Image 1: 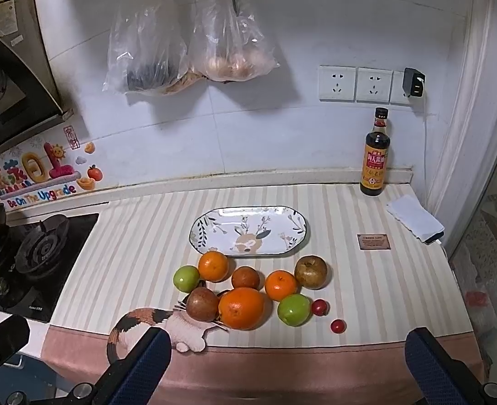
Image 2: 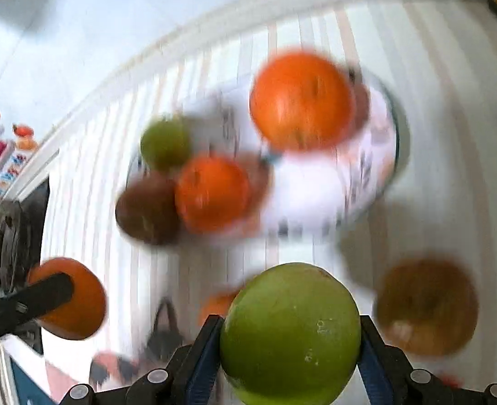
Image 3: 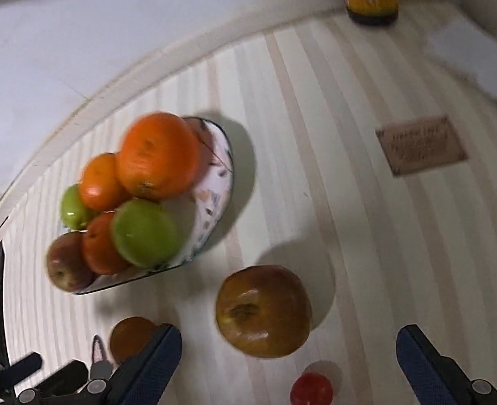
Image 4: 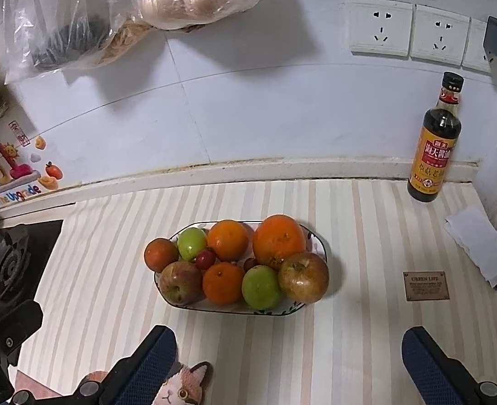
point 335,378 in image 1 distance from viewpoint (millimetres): 387
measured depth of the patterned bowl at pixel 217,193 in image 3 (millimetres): 248
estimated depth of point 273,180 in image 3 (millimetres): 246
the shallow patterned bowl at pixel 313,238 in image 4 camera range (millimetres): 421
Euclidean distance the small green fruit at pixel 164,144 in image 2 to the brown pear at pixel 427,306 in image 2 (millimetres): 245
